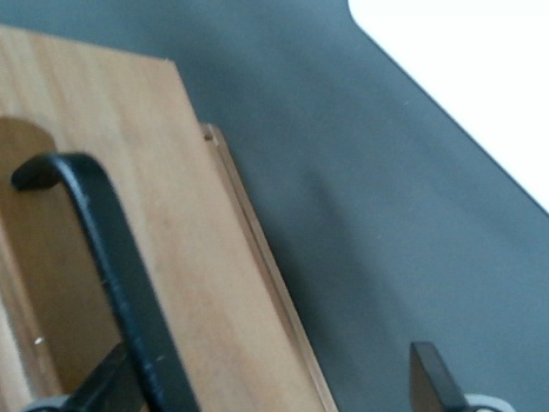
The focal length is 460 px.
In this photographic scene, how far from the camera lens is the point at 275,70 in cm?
40.5

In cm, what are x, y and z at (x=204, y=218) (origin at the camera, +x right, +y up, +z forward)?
(-3.9, -0.7, 25.5)

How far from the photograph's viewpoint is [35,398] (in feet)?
0.490

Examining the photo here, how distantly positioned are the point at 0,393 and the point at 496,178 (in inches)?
12.34

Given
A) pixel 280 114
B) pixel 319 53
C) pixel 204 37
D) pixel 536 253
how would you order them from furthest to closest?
pixel 204 37, pixel 280 114, pixel 319 53, pixel 536 253

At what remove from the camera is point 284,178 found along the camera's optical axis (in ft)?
1.369

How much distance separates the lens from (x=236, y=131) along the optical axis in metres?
0.438

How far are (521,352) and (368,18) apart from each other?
0.927 feet

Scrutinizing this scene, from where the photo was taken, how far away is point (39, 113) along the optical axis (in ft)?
0.662

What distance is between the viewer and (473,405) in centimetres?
10.1

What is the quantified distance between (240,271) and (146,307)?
13.4 centimetres

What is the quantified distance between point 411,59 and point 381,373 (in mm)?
266

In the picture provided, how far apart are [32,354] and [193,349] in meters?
0.073

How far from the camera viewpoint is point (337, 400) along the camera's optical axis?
0.425 metres

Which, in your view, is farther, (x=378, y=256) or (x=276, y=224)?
(x=276, y=224)

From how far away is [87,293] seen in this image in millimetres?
179

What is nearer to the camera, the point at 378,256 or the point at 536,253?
the point at 536,253

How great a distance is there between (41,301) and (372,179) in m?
0.271

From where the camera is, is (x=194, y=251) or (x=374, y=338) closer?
(x=194, y=251)

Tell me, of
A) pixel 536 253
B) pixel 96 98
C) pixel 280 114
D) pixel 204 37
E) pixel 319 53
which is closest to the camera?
pixel 96 98

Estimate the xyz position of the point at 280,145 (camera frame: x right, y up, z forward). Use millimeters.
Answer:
(6, 55, 414)

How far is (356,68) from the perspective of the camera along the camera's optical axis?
0.365 metres

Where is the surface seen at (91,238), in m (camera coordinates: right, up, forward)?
(-0.052, -0.009, 0.131)
